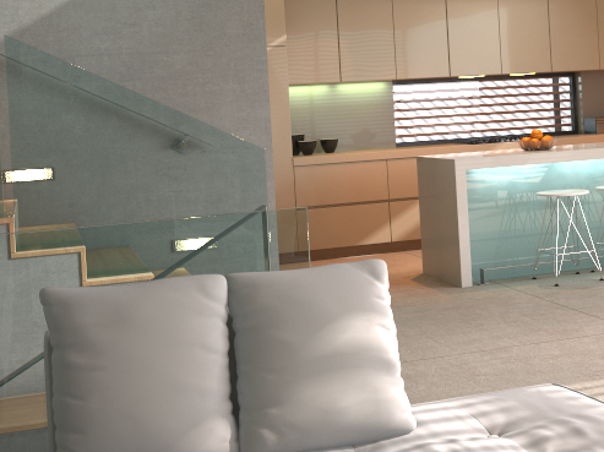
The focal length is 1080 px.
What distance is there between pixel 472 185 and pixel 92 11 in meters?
2.88

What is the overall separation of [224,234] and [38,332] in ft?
2.12

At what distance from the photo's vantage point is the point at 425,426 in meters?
3.14

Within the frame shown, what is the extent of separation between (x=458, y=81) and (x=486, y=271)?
3.12 m

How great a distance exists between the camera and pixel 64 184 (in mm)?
5614

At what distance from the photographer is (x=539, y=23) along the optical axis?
1000 centimetres

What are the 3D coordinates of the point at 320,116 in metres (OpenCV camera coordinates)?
(0.17, -1.00, 9.99)

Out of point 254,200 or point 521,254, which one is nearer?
point 254,200

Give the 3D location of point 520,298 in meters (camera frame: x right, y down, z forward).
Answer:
(1.42, 0.47, 7.05)

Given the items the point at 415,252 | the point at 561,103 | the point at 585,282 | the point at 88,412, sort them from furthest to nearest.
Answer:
1. the point at 561,103
2. the point at 415,252
3. the point at 585,282
4. the point at 88,412

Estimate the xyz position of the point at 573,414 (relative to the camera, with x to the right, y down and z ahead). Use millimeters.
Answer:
(773, 536, 3092)

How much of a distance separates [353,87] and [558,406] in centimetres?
708

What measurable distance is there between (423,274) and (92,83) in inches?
138

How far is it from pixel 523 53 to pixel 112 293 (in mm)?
7696

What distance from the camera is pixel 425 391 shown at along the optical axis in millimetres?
5007

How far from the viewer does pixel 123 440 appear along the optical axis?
289 centimetres

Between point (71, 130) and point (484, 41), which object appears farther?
point (484, 41)

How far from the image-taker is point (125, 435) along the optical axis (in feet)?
9.47

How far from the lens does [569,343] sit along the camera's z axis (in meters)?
5.69

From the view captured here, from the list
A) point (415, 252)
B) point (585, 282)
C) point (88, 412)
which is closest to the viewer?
point (88, 412)

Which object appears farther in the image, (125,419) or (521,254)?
(521,254)

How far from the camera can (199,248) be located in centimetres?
365

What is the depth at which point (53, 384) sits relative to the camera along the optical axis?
293 cm
